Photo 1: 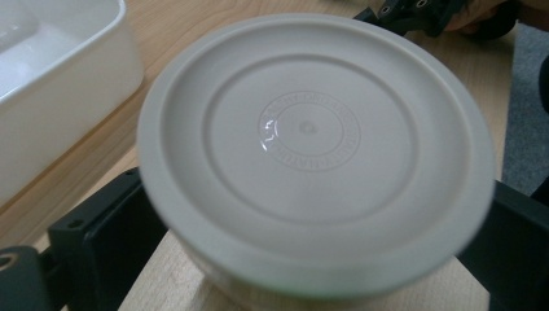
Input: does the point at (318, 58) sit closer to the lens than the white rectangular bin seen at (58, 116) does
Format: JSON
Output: {"estimate": true}
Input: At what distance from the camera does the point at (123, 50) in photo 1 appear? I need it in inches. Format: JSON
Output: {"estimate_in": 6.0}
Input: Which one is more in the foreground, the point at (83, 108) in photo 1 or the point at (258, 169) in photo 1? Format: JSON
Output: {"estimate": "point at (258, 169) in photo 1"}
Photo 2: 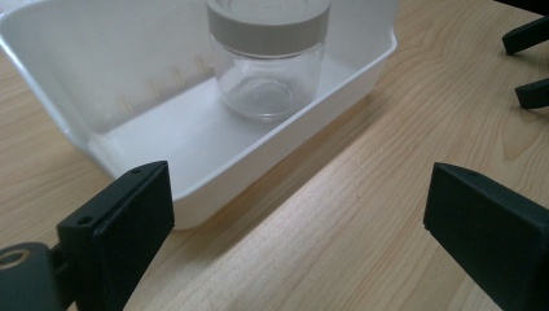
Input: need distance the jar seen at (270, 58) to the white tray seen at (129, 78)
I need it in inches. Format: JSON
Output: {"estimate_in": 4.8}
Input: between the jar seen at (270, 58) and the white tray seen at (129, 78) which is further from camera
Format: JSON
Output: {"estimate": "white tray"}
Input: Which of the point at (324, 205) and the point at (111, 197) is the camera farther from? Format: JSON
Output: {"estimate": "point at (324, 205)"}
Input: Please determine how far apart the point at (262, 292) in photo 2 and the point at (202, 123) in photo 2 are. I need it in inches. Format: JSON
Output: {"estimate_in": 5.4}
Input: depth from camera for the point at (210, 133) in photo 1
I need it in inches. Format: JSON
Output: {"estimate_in": 2.6}
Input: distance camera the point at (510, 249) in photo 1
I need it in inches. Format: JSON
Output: {"estimate_in": 2.5}
